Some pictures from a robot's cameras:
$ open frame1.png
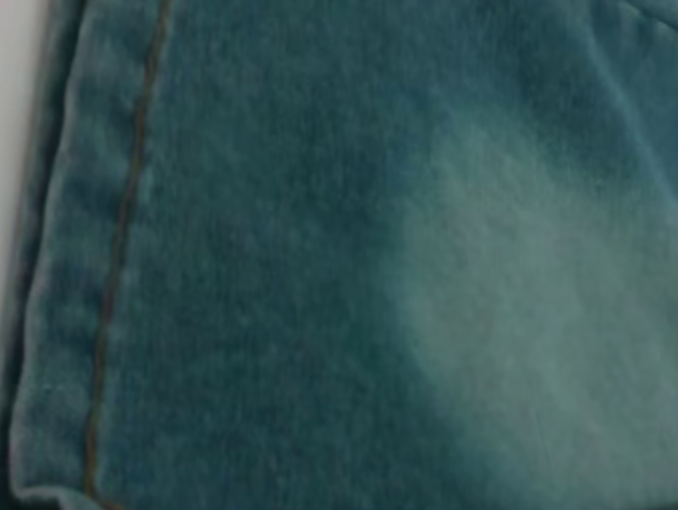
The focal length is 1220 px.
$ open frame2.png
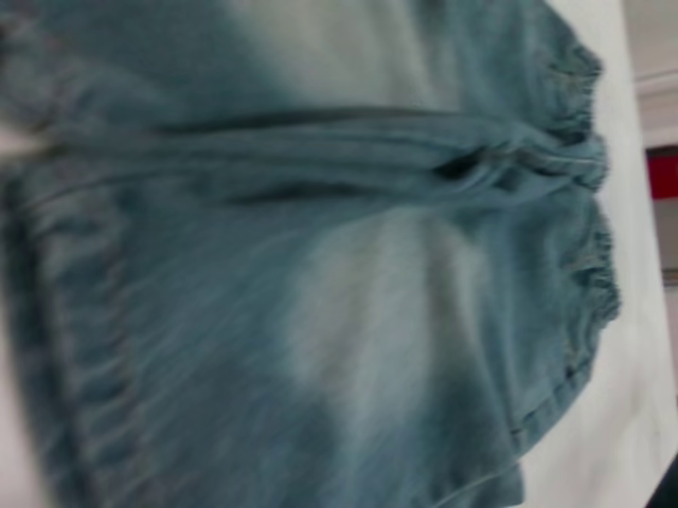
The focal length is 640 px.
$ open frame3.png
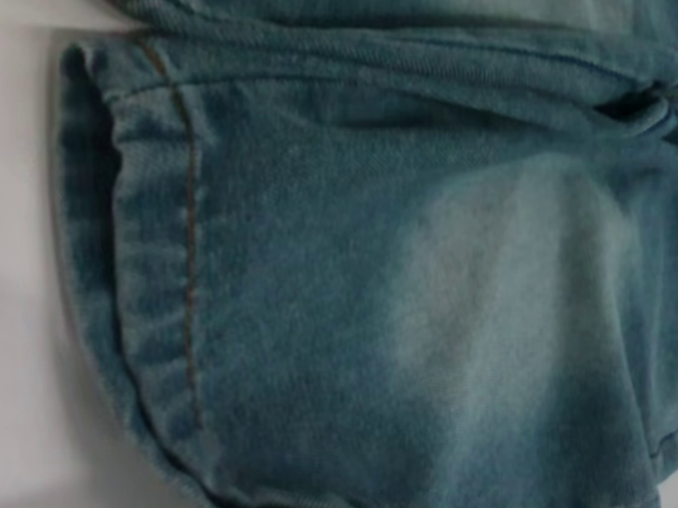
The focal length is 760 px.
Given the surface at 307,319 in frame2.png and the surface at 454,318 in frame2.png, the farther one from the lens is the surface at 454,318 in frame2.png.
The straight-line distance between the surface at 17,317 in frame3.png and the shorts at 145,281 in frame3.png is 0.026 metres.
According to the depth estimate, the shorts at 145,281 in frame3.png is 0.159 metres from the camera.
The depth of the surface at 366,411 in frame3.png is 0.216 metres.
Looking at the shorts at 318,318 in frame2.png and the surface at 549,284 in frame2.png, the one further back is the surface at 549,284 in frame2.png.
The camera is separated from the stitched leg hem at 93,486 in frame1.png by 0.196 metres.
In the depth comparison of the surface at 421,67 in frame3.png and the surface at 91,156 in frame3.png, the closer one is the surface at 91,156 in frame3.png.
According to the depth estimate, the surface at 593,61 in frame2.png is 0.575 metres from the camera.
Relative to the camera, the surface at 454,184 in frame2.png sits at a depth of 0.279 metres.
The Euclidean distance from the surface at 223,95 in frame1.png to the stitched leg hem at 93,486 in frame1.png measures 0.081 metres.
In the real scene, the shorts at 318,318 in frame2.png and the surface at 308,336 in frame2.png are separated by 0.009 metres, point to point.
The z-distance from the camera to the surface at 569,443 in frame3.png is 0.298 metres.
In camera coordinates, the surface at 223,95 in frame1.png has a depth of 0.237 metres.
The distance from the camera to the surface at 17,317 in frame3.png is 0.146 metres.
